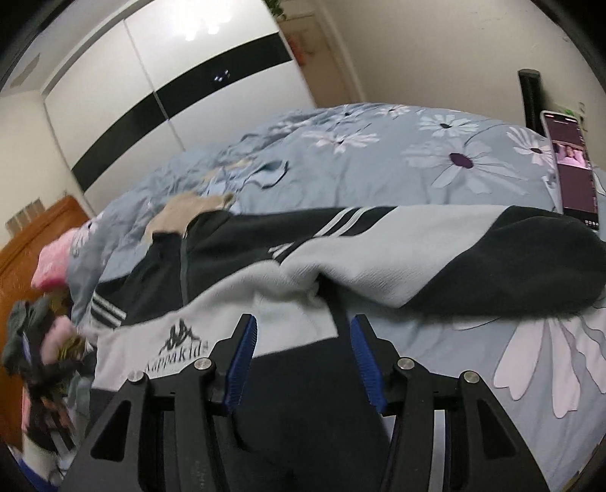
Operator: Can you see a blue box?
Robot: no
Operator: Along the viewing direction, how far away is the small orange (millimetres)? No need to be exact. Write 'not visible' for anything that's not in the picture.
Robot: not visible
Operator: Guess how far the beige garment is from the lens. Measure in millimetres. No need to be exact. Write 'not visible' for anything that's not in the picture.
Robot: 552
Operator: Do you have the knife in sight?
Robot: no
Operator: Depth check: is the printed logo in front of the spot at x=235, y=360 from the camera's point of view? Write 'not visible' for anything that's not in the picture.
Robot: no
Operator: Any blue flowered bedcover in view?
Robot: yes
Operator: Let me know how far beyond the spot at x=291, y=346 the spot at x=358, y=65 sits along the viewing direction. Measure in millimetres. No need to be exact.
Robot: 2021
